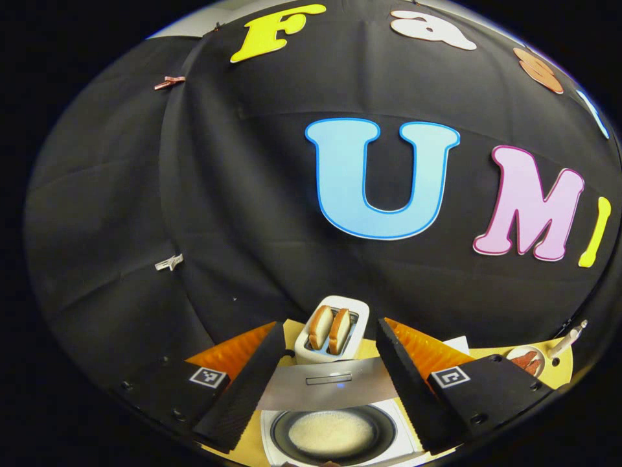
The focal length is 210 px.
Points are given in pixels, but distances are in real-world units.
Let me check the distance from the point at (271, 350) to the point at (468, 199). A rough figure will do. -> 46 centimeters
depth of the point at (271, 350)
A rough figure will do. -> 12 centimeters
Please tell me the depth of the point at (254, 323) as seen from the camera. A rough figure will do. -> 71 centimeters
